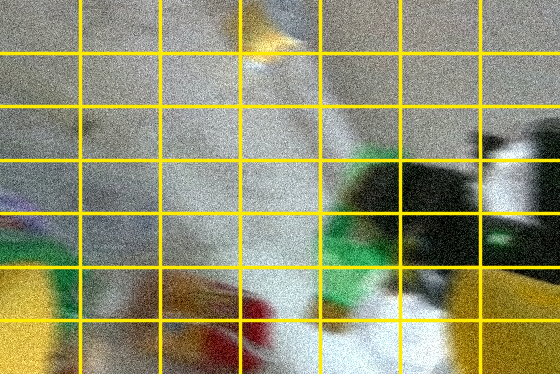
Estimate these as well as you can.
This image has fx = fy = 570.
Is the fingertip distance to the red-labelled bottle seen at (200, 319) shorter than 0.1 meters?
No.
